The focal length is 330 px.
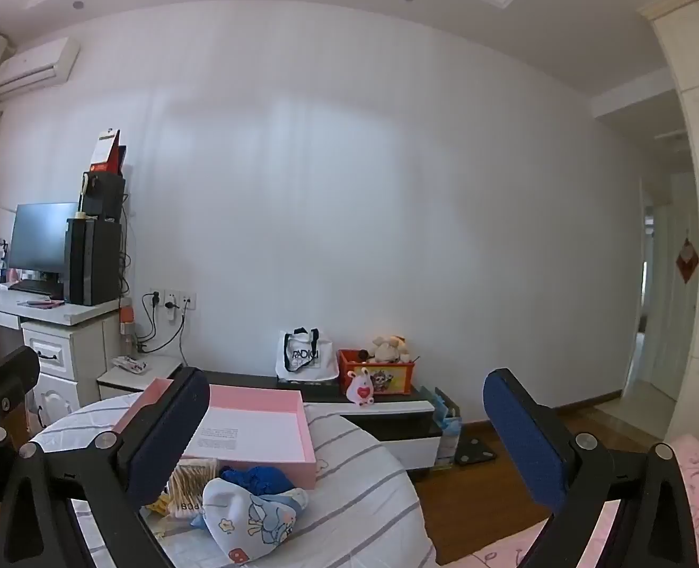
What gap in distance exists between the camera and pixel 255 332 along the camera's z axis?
1.66 meters

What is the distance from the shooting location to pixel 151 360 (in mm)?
1492

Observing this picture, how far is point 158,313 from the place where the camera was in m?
1.56

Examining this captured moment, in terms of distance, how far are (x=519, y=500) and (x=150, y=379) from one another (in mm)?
1899

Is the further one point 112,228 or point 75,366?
point 112,228

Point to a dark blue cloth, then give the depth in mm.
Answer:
(256,478), 340 mm

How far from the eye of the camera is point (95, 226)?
1175 millimetres

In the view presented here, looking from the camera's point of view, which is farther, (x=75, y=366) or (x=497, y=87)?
(x=497, y=87)

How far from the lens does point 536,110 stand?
188.2 cm

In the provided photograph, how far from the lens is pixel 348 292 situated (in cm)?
173.7

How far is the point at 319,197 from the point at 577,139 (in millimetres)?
2150

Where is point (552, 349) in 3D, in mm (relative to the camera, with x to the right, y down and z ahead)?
(1498, 485, 2039)

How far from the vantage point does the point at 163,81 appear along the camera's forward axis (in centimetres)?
144.8

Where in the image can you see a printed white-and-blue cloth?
[253,519]

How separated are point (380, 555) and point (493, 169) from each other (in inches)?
81.29

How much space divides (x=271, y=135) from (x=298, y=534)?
1733 mm

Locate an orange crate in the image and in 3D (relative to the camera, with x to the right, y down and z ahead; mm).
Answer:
[383, 379], at (169, 472, 1574)

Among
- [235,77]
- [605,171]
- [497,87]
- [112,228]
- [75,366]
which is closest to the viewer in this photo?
[75,366]

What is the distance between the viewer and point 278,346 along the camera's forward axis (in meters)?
1.63

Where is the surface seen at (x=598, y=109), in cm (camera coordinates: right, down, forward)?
(224.4, -155.5, 197.8)

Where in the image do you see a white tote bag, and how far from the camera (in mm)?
(304, 357), 1565 mm
